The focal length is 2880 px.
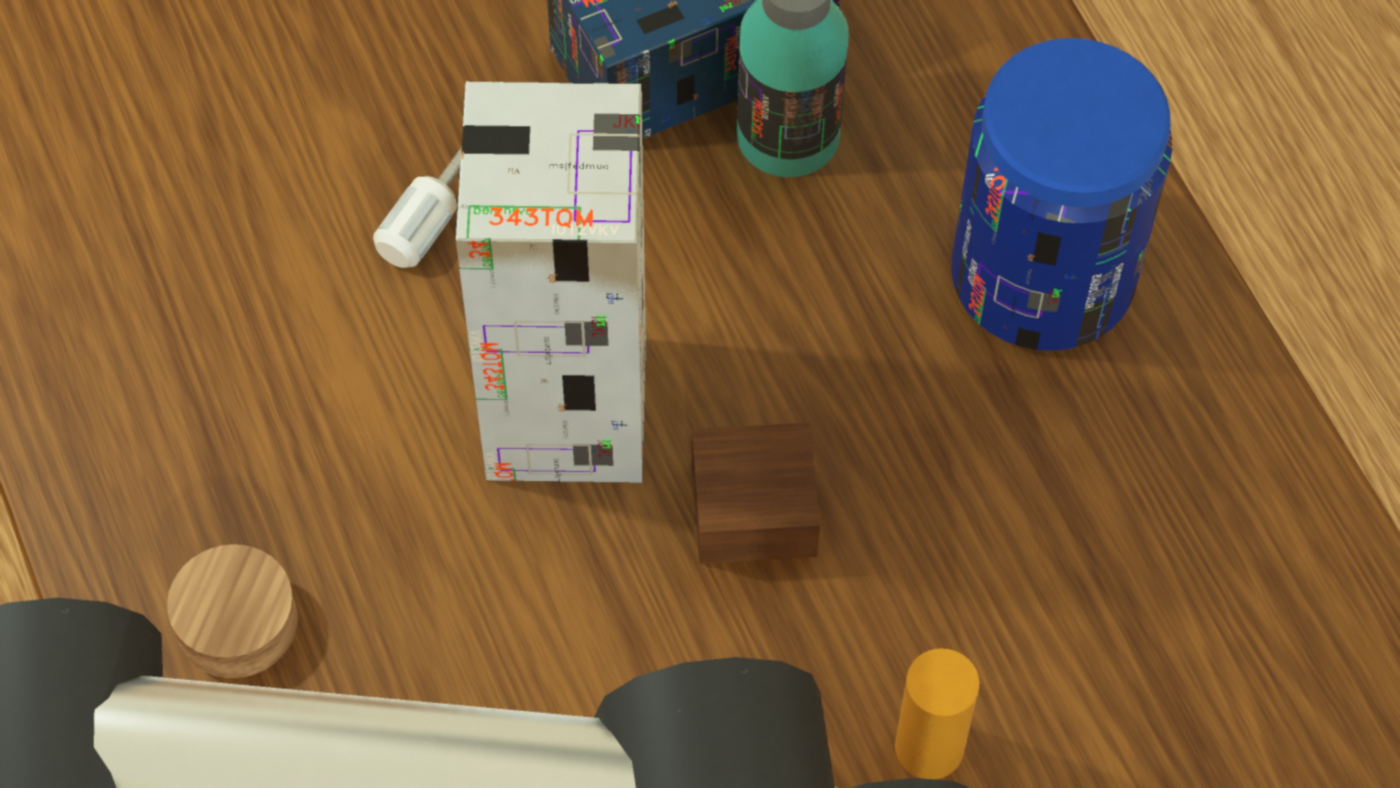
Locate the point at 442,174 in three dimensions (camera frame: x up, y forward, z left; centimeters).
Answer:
(10.0, 131.3, 11.7)

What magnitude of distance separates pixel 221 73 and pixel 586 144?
1.047 feet

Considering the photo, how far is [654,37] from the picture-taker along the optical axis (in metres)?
1.28

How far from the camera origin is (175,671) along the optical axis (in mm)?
1210

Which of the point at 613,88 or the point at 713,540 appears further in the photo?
the point at 713,540

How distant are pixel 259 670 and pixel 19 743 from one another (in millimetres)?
352

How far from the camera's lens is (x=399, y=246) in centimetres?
128.7

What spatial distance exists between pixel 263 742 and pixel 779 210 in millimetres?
531

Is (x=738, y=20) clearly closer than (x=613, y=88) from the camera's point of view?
No

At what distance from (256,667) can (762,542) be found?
219mm

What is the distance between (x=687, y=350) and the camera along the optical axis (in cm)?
128.7

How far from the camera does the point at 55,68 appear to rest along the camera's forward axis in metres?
1.36

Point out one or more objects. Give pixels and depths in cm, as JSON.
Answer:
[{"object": "cylinder", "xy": [936, 713], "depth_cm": 113.0}]

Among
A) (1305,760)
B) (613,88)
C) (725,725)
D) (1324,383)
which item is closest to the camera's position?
(725,725)

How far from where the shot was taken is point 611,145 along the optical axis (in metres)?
1.10

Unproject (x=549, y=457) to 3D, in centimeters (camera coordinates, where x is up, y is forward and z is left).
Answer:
(-2.7, 123.4, 6.4)

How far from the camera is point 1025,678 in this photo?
1211 mm

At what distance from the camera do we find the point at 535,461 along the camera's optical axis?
4.060 ft
